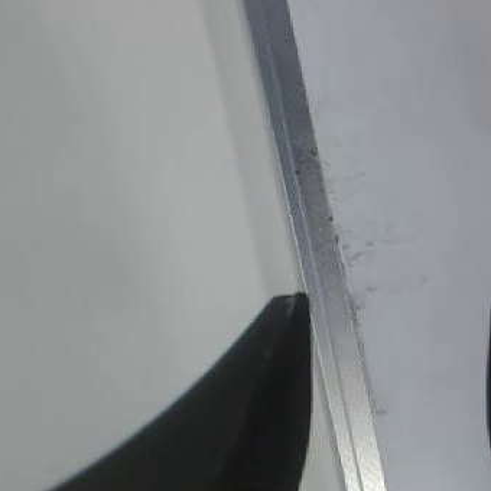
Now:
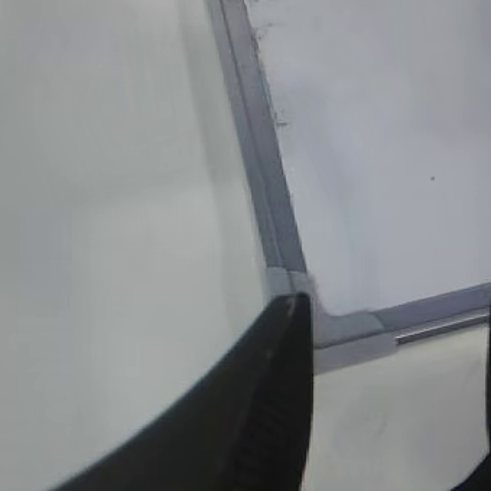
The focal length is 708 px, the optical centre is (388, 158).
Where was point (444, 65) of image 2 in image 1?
out of view
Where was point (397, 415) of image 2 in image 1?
out of view
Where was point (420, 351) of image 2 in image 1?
out of view
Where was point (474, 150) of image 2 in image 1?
out of view
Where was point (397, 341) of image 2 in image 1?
out of view
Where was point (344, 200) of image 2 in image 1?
out of view
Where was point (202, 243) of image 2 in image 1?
out of view
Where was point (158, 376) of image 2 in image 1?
out of view
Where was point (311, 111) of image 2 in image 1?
[412, 396]
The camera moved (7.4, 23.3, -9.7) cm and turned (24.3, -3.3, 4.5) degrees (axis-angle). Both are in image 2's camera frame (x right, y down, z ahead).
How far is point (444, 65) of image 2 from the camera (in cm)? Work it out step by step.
Same point in image 1: out of view, so can't triangulate
Depth by eye ≈ 34.4 cm
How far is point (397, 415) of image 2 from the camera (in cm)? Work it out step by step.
Same point in image 1: out of view, so can't triangulate
Depth by eye ≈ 29.8 cm
